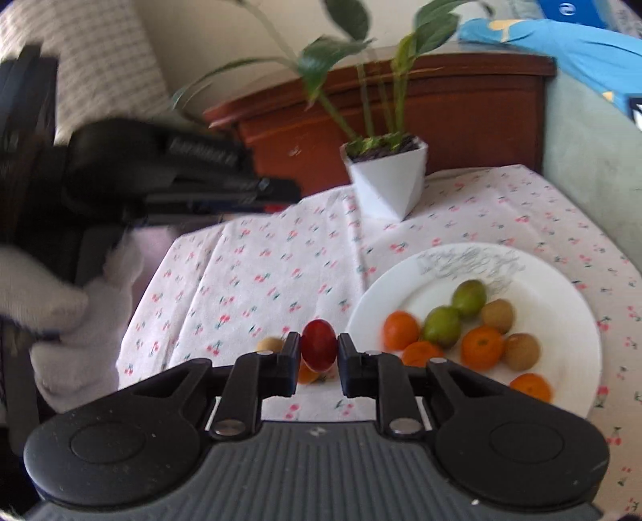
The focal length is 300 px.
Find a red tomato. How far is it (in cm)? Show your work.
Position in the image: (319, 346)
Edge pixels: (319, 319), (319, 372)
Span in pixels = 372 - 319 = 53 px
Physical span ~ 2.5 cm
Distance = focal length * physical span / span in pixels = 300 * 2.5 / 53 = 14.2 cm
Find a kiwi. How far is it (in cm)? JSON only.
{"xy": [498, 314], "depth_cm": 18.2}
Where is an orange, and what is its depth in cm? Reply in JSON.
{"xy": [482, 344], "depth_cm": 16.8}
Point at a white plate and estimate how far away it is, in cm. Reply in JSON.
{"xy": [551, 311], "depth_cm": 18.3}
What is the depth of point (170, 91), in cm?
65.5
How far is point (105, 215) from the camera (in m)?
0.099
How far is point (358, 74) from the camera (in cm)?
29.0
